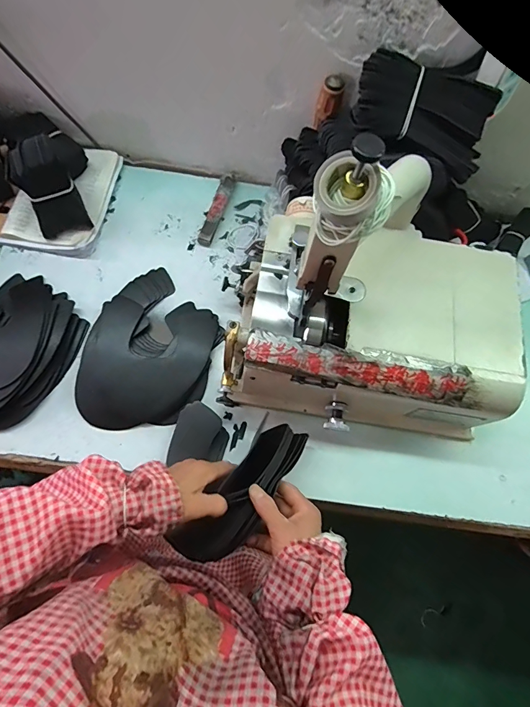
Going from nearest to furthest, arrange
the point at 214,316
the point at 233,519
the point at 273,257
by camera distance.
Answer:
the point at 233,519 → the point at 273,257 → the point at 214,316

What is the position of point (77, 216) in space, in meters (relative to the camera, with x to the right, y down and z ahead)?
(-0.310, -0.226, 0.620)

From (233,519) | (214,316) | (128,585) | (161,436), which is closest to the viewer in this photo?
(128,585)

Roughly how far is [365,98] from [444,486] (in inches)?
21.16

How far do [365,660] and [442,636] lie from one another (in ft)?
3.598

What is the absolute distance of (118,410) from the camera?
553 mm

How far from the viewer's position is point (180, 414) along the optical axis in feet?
1.796

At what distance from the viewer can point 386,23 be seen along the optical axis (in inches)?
17.34

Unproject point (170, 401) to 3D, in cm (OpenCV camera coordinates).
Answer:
(-14.0, 7.0, 55.6)

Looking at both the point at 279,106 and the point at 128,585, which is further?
the point at 279,106

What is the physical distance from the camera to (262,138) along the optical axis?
2.011 feet

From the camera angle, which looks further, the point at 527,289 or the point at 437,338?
the point at 527,289

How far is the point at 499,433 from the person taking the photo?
0.569 m

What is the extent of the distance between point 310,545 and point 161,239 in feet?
1.735

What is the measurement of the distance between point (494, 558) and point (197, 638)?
3.894ft

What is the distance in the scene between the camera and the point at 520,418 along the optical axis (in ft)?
1.886

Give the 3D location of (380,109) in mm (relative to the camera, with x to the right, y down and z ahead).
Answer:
(143, -302, 464)

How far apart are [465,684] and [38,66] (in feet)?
5.764

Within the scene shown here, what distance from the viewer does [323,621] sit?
34.3 cm

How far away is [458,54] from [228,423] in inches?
22.08

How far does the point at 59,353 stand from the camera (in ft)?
1.839

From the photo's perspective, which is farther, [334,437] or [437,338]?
[334,437]

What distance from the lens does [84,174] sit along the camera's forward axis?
2.186 feet
